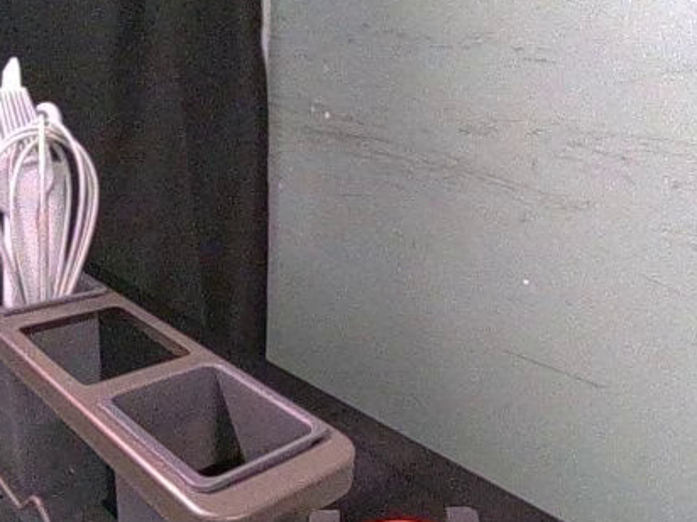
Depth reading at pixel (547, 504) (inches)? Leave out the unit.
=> 30.9
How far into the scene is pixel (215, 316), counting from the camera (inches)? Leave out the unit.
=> 40.6
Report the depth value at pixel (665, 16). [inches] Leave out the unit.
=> 23.5
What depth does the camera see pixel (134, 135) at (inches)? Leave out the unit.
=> 35.8
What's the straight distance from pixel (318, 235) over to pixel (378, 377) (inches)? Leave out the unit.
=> 8.5
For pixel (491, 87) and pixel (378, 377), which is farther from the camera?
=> pixel (378, 377)
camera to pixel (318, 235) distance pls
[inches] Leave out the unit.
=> 37.3
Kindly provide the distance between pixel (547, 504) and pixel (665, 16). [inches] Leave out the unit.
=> 21.5
